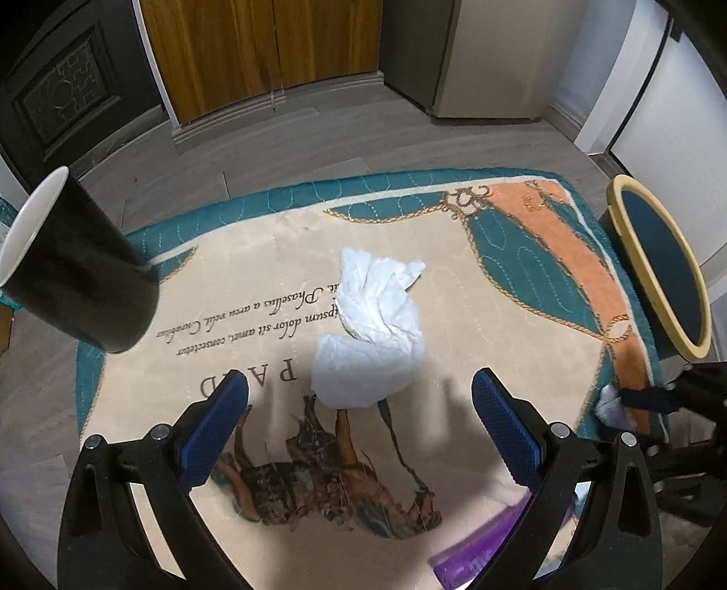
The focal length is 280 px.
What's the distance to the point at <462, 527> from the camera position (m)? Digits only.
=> 0.113
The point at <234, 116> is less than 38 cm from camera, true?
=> nope
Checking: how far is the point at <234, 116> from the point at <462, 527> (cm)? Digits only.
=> 88.7
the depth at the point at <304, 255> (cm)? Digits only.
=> 18.2
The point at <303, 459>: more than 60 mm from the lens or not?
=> yep
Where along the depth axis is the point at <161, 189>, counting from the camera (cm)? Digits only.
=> 53.8
